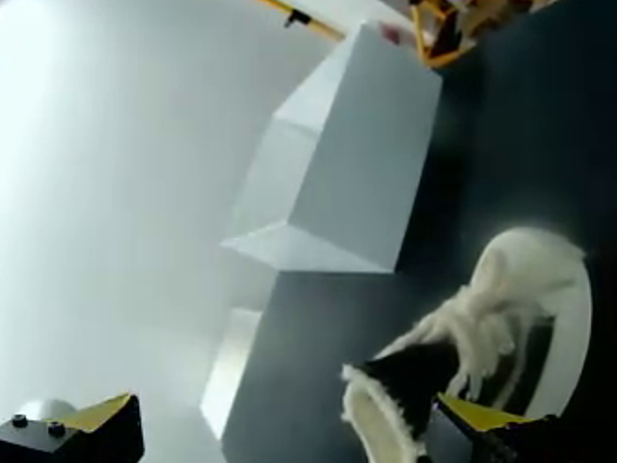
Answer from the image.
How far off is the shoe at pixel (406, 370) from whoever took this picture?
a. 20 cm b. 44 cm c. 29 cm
a. 20 cm
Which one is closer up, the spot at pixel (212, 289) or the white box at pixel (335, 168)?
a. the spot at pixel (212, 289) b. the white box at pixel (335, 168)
b. the white box at pixel (335, 168)
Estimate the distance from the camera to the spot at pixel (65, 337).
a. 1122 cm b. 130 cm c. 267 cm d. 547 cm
b. 130 cm
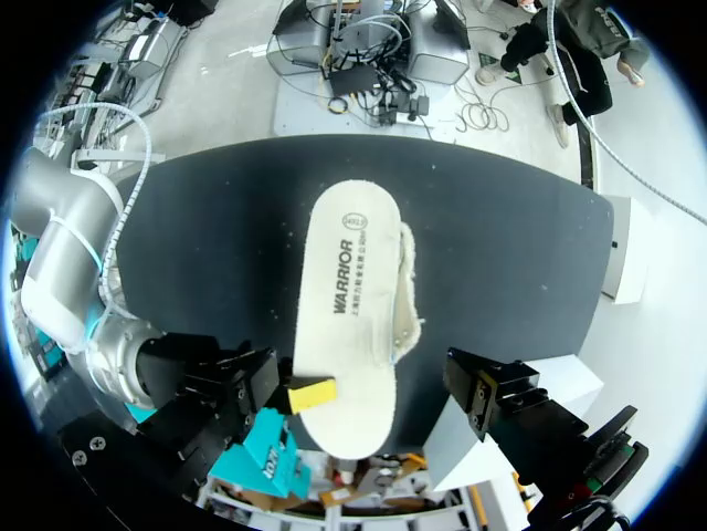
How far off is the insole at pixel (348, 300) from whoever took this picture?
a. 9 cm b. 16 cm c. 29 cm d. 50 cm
b. 16 cm
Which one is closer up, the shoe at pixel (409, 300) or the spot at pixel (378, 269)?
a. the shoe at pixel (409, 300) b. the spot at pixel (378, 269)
b. the spot at pixel (378, 269)
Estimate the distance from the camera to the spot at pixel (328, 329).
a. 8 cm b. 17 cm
b. 17 cm
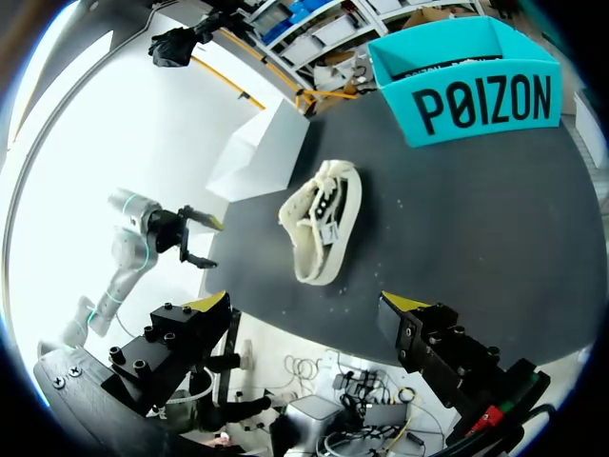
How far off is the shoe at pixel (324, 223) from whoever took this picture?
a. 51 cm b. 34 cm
b. 34 cm
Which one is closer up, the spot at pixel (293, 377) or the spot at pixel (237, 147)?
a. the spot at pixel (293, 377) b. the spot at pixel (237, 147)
b. the spot at pixel (237, 147)
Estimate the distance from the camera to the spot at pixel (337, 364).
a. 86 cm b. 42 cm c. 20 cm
a. 86 cm
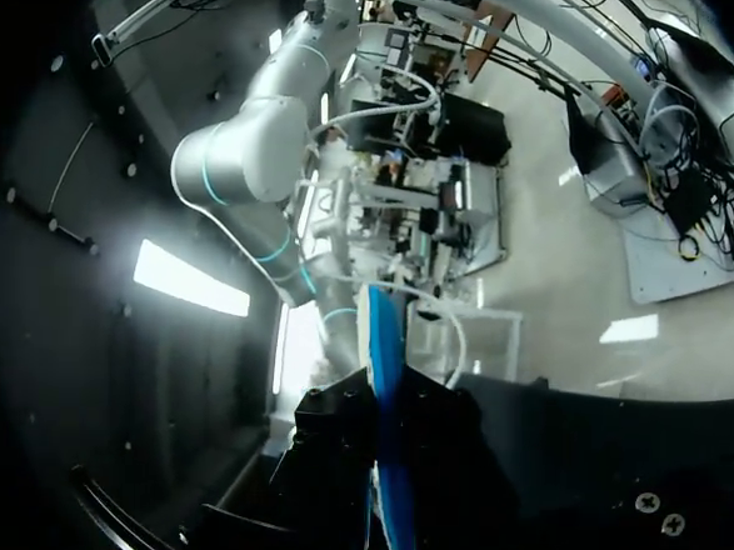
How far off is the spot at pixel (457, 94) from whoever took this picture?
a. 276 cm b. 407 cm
a. 276 cm
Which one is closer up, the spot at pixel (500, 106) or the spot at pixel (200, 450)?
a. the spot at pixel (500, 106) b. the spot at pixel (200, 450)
a. the spot at pixel (500, 106)
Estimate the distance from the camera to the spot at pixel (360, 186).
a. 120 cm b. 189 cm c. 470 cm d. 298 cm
b. 189 cm
